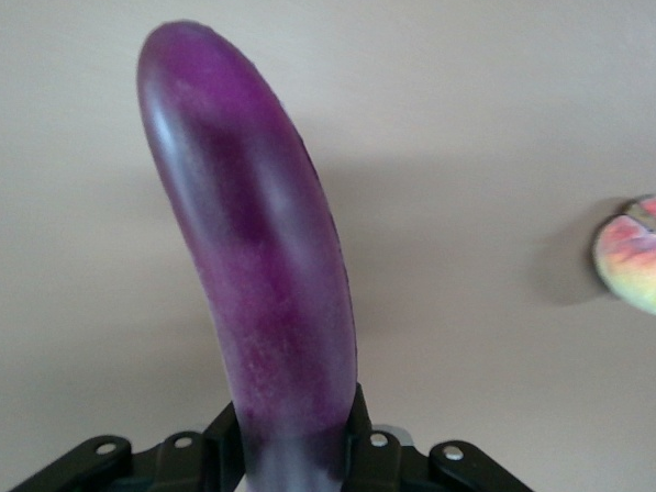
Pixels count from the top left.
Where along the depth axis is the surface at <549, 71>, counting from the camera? Estimated at 277 mm.
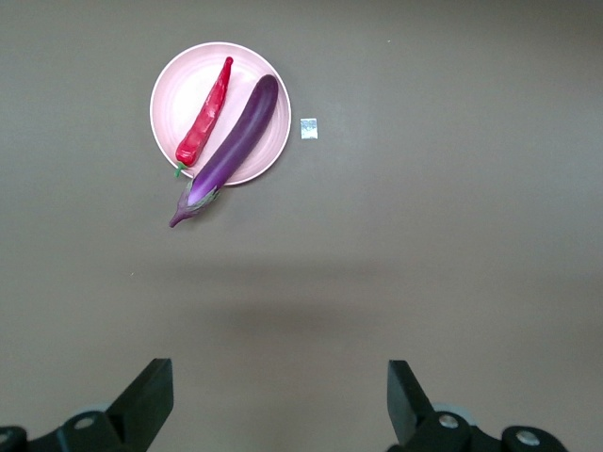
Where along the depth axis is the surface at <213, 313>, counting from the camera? Estimated at 571 mm.
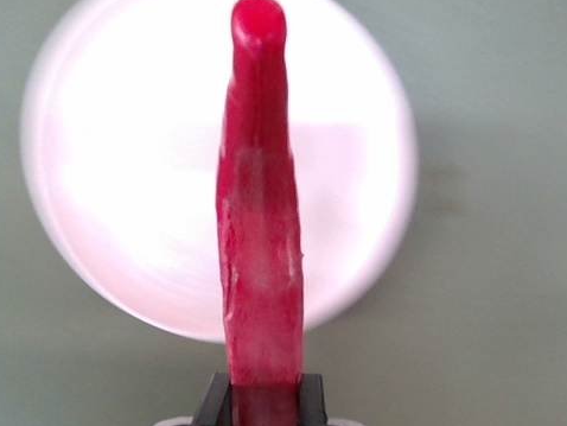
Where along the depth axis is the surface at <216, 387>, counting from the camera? Estimated at 148 mm.
